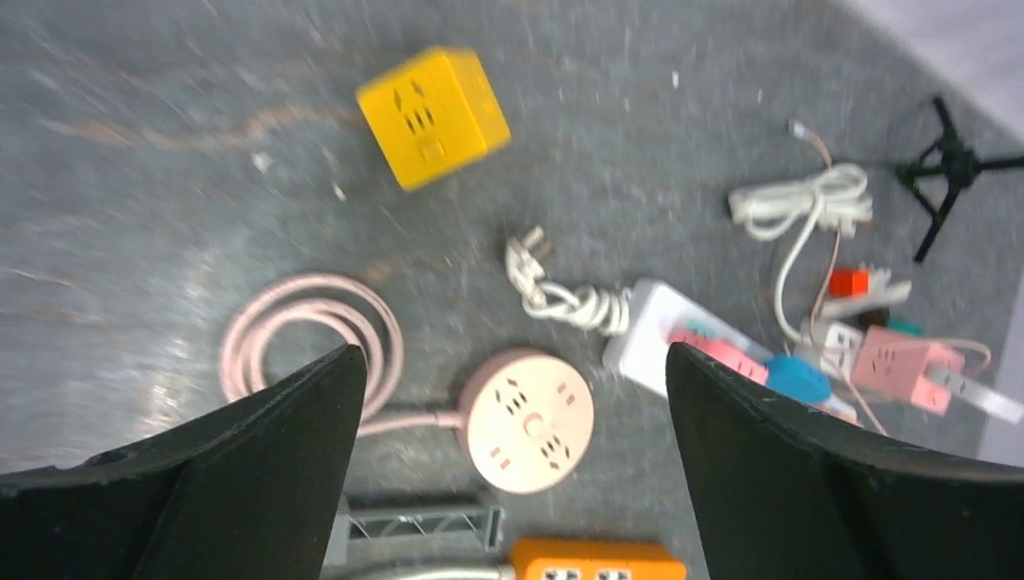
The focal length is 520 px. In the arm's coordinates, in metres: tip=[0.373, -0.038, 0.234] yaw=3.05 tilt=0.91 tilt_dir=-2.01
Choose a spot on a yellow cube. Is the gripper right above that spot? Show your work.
Yellow cube: at (428, 103)
Spot straight below the gripper: (385, 306)
Gap right in the image: about 0.013 m
Gap up in the image: about 0.116 m
Image right, in the arm's axes = (cos(yaw), sin(yaw)) = (cos(3.05), sin(3.05)) = (-0.996, 0.091)
Image up, in the arm's axes = (-sin(yaw), cos(yaw)) = (-0.091, -0.996)
Move = gap right * image right + gap up * image up = 0.013 * (-0.996, 0.091) + 0.116 * (-0.091, -0.996) = (-0.024, -0.114) m
New position = tip + move = (0.373, -0.038) + (-0.024, -0.114) = (0.349, -0.152) m
Distance to move = sqrt((-0.024)^2 + (-0.114)^2) = 0.116 m
Lined up (within 0.02 m)? 0.116 >= 0.02, so no
